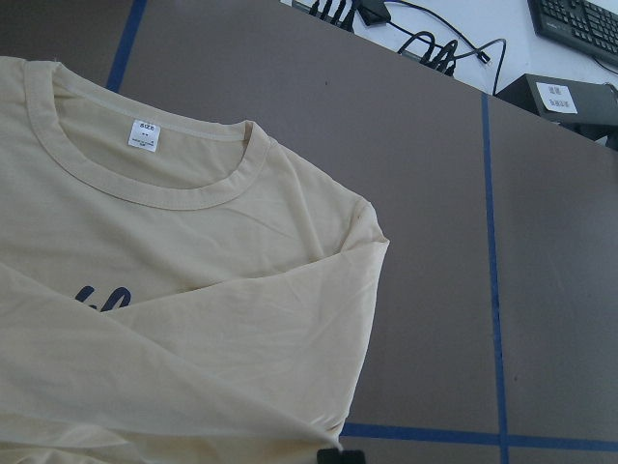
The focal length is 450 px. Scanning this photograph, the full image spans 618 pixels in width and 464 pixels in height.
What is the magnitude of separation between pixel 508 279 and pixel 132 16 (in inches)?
17.56

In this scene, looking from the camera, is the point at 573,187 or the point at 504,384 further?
the point at 573,187

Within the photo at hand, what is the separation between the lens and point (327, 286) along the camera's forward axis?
1.227 ft

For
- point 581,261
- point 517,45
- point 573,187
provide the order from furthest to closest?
point 517,45
point 573,187
point 581,261

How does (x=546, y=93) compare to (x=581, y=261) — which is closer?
(x=581, y=261)

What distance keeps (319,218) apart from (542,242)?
29.2cm

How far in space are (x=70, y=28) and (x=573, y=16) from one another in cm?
95.4

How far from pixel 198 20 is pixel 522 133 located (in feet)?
1.351

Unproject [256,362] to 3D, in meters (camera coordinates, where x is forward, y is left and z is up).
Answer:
(0.339, 0.040, -0.096)

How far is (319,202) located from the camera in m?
0.409

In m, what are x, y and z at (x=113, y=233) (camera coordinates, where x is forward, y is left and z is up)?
(0.324, 0.141, 0.001)

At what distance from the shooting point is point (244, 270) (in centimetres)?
35.9

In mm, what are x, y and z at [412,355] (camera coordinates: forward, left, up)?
(404, -93, -108)

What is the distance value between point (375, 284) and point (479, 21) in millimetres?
630

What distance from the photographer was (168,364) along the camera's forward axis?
286 mm

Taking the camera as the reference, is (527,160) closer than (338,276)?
No

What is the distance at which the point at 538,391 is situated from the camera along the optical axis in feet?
1.495

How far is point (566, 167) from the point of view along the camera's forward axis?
1.939ft

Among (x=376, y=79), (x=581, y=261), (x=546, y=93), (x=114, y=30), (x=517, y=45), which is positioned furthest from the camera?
(x=517, y=45)

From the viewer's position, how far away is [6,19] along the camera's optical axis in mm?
336

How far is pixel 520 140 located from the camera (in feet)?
1.857

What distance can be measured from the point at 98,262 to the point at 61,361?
70 millimetres

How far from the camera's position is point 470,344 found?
43.6 cm
